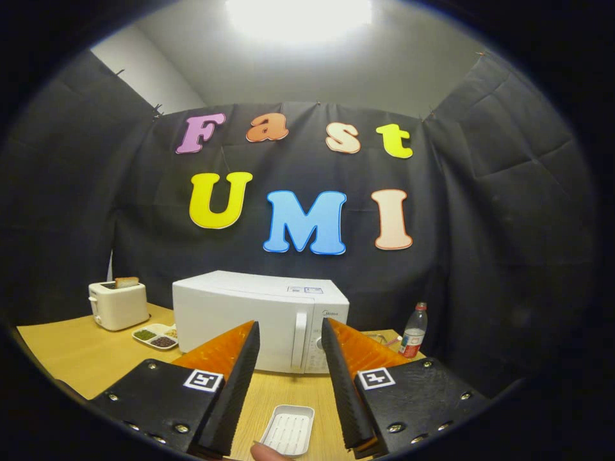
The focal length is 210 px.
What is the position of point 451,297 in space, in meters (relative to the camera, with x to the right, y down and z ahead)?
(0.612, 0.309, 0.688)

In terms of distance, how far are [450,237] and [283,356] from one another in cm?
83.3

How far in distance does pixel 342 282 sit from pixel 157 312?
30.36 inches

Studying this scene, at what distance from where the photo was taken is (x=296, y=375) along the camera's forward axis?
1.240ft

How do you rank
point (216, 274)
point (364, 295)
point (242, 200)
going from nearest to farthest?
point (216, 274), point (364, 295), point (242, 200)

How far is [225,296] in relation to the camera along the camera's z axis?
0.38 metres

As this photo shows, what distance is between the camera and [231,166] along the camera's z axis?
0.94 m

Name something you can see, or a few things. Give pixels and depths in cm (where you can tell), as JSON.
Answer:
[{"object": "white tray", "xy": [289, 429]}, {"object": "toaster", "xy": [118, 305], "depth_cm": 38.7}, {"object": "bottle", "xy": [414, 331], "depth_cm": 42.3}, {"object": "sectioned dish", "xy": [157, 337], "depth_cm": 41.6}, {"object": "microwave", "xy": [253, 317]}]

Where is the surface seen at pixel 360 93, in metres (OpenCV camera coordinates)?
(0.636, -1.768, 1.815)

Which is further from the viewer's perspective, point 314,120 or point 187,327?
point 314,120

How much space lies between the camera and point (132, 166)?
842mm

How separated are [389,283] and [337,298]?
1.523 feet

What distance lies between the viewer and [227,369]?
7.3 cm

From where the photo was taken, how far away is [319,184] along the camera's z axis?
3.006 feet

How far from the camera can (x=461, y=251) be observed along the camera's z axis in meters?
0.70

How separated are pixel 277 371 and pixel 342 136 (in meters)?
1.16

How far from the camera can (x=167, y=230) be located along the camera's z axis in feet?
2.69

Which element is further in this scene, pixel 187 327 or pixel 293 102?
pixel 293 102
